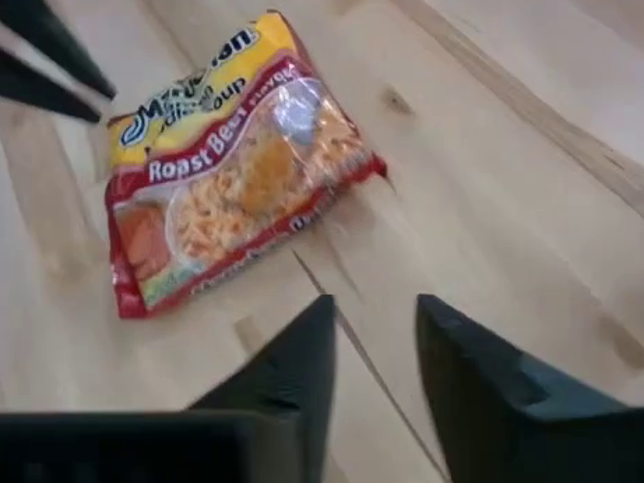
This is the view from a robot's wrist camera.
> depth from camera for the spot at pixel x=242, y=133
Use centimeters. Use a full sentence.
The distance from the camera to the spot at pixel x=242, y=133 is 21.3 cm.
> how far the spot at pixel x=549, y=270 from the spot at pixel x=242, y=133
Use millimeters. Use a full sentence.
distance from the spot at pixel x=549, y=270 to the spot at pixel x=242, y=133 is roughly 146 mm
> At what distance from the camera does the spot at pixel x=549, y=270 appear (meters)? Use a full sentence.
From the lens, the spot at pixel x=549, y=270 is about 0.177 m away.
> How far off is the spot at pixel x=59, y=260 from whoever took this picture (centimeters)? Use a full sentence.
From where the picture was taken, the spot at pixel x=59, y=260 is about 27.1 cm away.
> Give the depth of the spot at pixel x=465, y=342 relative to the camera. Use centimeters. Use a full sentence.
The spot at pixel x=465, y=342 sits 7.8 cm from the camera.
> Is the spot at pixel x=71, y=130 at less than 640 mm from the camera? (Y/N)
Y
